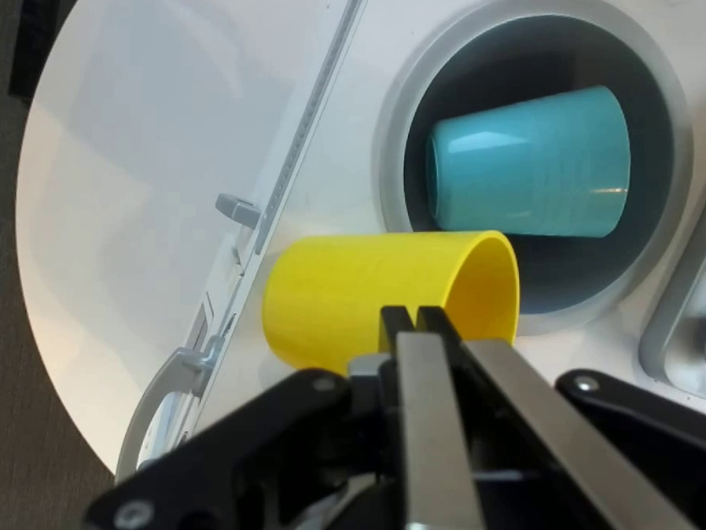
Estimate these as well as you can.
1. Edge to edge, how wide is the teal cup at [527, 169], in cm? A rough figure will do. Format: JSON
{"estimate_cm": 6}
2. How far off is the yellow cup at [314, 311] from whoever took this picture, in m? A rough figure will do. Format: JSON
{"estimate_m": 0.21}
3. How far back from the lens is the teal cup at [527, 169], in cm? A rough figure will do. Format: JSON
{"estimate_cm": 27}
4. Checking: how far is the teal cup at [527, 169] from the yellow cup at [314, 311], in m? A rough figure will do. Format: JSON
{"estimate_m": 0.13}
